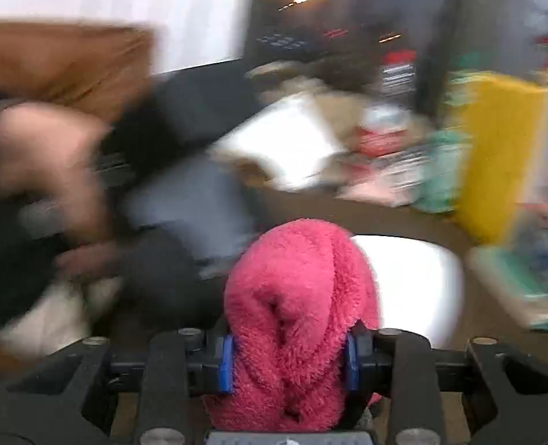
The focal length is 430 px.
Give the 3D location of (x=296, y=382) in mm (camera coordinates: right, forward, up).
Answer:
(6, 107, -42)

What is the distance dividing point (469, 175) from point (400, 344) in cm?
55.4

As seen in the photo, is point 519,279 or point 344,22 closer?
point 519,279

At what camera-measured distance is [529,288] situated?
0.394m

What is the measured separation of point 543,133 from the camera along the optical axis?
0.436 meters

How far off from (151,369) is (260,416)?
0.040 meters

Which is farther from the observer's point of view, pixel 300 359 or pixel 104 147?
pixel 104 147

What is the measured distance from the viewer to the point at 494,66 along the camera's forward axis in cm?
103.4

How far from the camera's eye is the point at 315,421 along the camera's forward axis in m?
0.110

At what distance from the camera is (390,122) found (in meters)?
0.725

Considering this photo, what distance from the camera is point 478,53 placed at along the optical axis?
101.2 centimetres

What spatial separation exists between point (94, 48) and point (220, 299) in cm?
77.2

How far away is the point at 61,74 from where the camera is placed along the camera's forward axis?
78.1 cm

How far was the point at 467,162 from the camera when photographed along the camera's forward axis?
583 millimetres

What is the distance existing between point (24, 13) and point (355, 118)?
0.794 meters

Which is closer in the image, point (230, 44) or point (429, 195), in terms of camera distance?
point (429, 195)

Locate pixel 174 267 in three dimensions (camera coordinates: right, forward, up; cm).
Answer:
(-4.5, 19.2, -2.0)

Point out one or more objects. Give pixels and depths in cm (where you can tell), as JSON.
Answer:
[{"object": "bunched pink towel", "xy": [300, 298], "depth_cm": 10.7}, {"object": "bowl", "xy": [422, 281]}]
